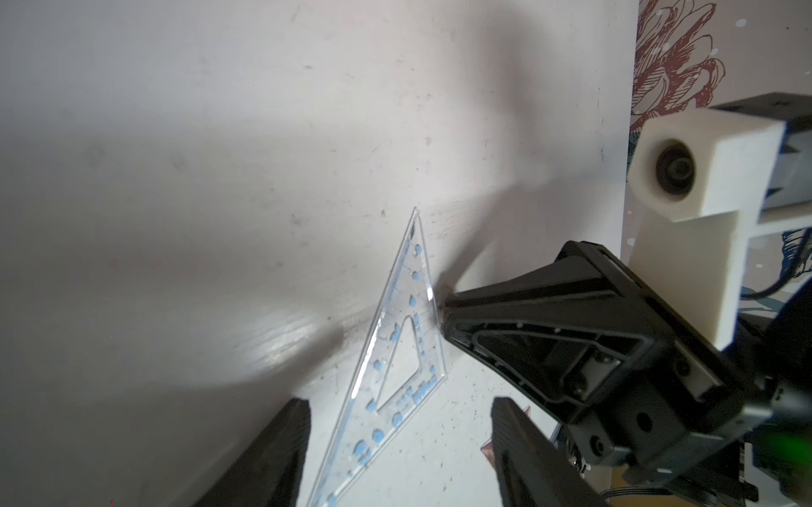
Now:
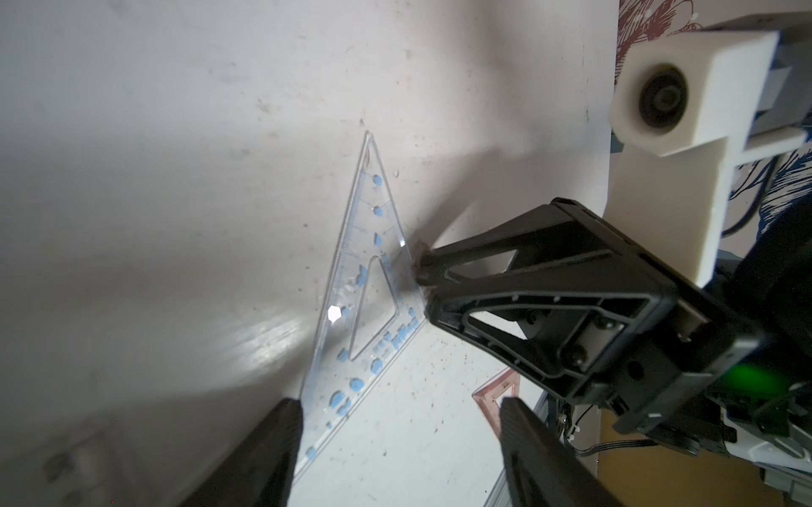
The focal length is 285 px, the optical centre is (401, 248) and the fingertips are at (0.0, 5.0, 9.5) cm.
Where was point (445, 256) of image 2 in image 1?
[469, 301]
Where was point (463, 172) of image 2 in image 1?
[485, 212]
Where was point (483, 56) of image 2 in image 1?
[503, 100]
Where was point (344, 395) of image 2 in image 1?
[366, 445]
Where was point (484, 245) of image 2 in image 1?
[508, 293]
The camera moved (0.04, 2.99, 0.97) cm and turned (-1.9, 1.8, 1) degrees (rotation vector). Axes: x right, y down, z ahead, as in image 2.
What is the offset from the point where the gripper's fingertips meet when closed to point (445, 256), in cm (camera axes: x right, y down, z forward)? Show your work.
In image 1: (469, 301)
Lens distortion: small, but non-square pixels can throw off triangulation
Depth ≈ 13.1 cm
Right of the camera = (x − centre x) × depth ÷ focal length = (445 − 401) × 13.1 ÷ 285 = 2.0 cm
Down from the camera = (y − centre y) × depth ÷ focal length = (256 − 248) × 13.1 ÷ 285 = 0.4 cm
From the fingertips = (right, down, depth) − fingertips = (2.0, 0.4, 13.1) − (0.0, 5.0, 9.5) = (2.0, -4.6, 3.6) cm
If I closed now, would that point be between the fingertips? no
